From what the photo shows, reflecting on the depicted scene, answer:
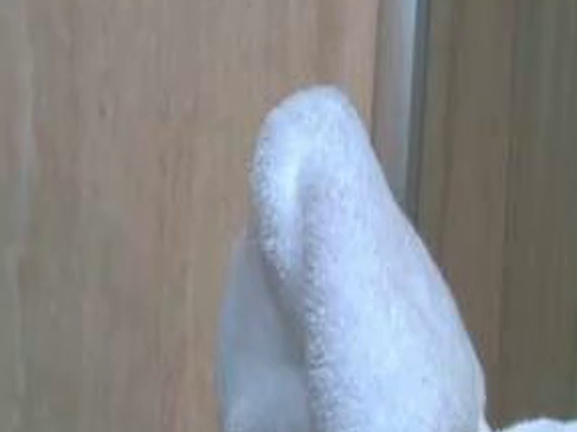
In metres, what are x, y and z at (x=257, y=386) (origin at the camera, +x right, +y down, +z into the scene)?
(-0.008, 0.035, 0.176)

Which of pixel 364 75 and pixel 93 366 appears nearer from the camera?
pixel 93 366

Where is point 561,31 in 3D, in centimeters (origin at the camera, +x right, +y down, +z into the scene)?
(22.9, -11.5, 54.3)

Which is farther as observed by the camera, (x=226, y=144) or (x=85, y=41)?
(x=226, y=144)

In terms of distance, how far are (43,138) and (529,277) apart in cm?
38.5

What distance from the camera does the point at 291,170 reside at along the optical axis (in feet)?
0.588

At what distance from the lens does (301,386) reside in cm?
16.6

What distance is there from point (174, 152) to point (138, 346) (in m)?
0.099

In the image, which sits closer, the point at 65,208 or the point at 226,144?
the point at 65,208

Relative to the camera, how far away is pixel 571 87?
1.757 feet

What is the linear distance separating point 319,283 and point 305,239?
11 mm

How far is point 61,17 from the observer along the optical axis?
0.390 metres

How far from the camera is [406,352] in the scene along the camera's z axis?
0.529ft

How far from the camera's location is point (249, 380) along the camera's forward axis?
179 mm

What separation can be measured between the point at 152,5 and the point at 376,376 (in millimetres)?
324

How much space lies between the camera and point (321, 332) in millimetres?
161

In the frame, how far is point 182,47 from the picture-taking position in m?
0.455

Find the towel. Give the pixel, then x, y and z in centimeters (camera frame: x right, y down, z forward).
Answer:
(352, 370), at (1.6, 2.8, 15.6)
